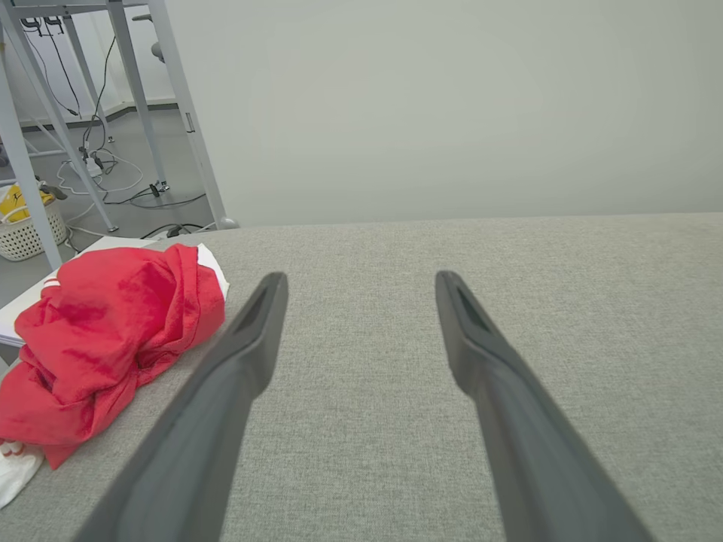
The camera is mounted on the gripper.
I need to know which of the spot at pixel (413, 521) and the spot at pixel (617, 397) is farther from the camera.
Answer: The spot at pixel (617, 397)
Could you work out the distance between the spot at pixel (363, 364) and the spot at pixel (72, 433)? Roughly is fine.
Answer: 19 cm
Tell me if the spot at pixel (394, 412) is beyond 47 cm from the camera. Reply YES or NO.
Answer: NO
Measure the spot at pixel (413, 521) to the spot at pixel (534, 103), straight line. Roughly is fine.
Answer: 60 cm
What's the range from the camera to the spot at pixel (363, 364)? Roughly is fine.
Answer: 28 cm
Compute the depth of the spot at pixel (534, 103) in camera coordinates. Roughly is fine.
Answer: 57 cm
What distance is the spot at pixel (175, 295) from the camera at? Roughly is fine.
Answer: 26 cm
